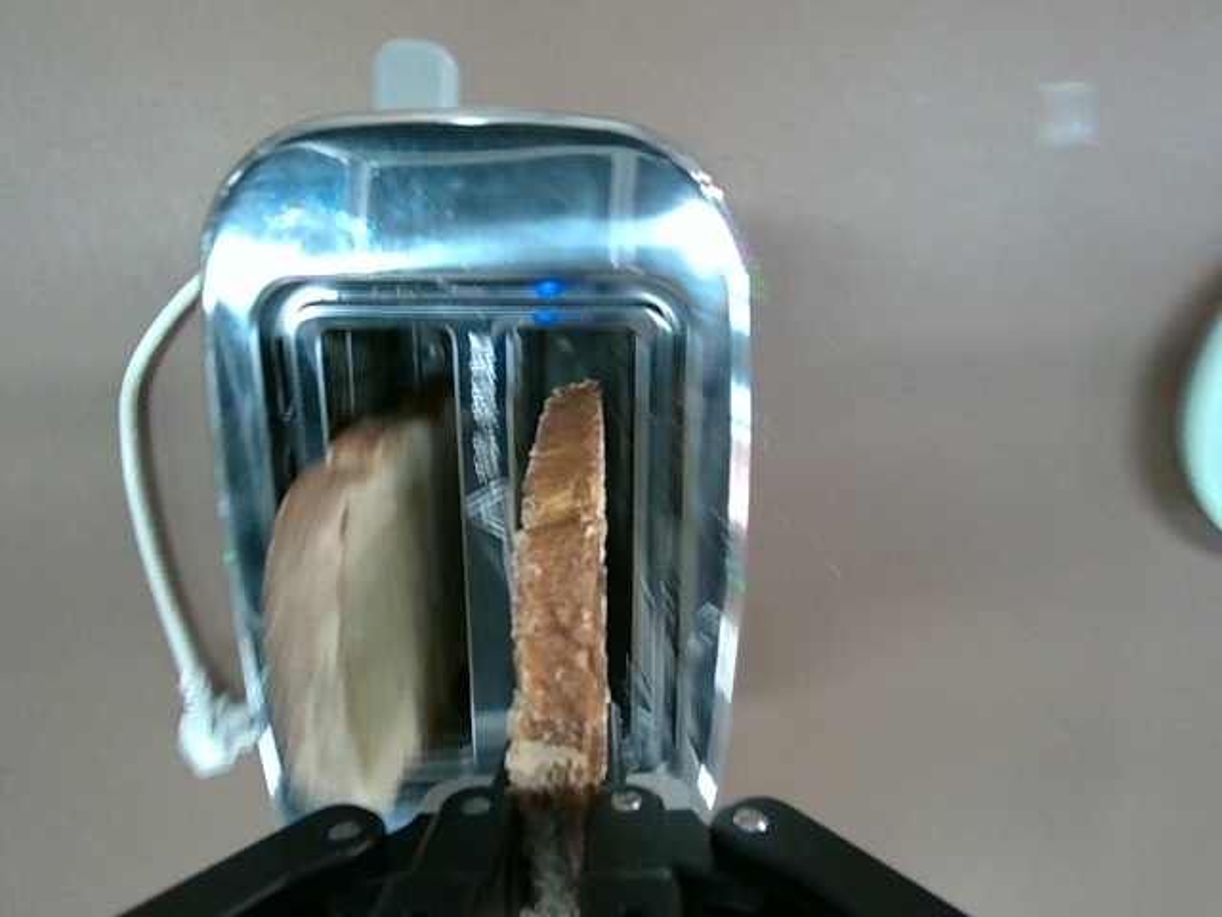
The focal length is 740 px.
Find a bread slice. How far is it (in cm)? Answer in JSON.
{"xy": [564, 595], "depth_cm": 11.9}
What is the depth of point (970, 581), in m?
0.43
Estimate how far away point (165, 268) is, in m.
0.36
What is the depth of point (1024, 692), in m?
0.46
